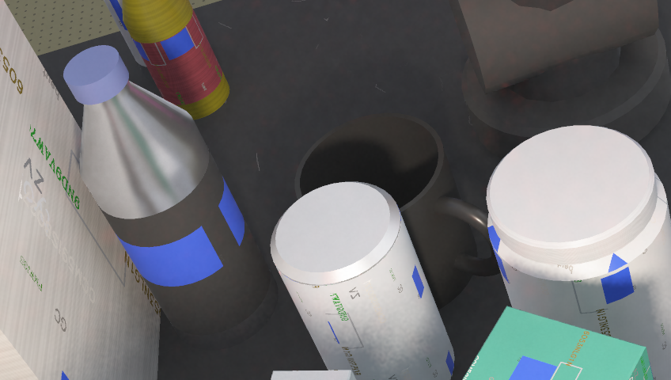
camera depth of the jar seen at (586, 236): 57 cm
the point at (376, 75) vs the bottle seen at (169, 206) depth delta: 21 cm
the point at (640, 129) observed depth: 78 cm
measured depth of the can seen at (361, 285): 63 cm
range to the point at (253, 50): 97 cm
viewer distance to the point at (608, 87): 78 cm
